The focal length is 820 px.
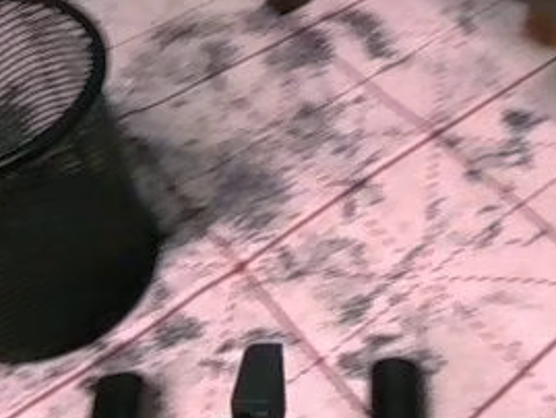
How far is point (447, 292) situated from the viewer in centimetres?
29.6

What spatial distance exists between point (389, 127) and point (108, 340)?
14.0cm

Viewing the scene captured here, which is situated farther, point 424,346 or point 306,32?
point 306,32

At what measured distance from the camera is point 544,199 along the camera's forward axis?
0.316 metres

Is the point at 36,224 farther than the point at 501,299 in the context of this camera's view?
No

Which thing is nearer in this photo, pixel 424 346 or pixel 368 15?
pixel 424 346

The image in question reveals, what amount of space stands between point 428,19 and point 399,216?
0.124 metres

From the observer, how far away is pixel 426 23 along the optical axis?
390mm

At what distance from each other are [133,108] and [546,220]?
0.187 metres

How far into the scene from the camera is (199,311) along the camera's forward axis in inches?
12.05

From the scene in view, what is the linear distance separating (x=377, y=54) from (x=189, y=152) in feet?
0.327

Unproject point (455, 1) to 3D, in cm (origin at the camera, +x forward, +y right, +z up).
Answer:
(39.9, 9.0, 10.6)

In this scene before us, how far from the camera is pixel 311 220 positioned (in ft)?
1.061

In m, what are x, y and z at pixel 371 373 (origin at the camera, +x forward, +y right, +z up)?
(0.267, 0.030, -0.052)

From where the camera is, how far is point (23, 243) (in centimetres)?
25.9

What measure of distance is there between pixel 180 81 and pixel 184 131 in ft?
0.107

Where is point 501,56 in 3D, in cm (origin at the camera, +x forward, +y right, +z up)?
(36.8, 10.5, 7.1)

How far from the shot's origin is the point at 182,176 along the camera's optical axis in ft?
1.136

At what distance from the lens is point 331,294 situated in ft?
0.995

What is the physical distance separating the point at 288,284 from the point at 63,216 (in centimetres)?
8.7

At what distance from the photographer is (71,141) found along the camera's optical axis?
247 millimetres

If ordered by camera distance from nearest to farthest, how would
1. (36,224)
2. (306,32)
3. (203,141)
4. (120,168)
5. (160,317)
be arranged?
(36,224)
(120,168)
(160,317)
(203,141)
(306,32)

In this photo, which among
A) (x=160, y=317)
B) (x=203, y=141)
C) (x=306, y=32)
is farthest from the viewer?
(x=306, y=32)
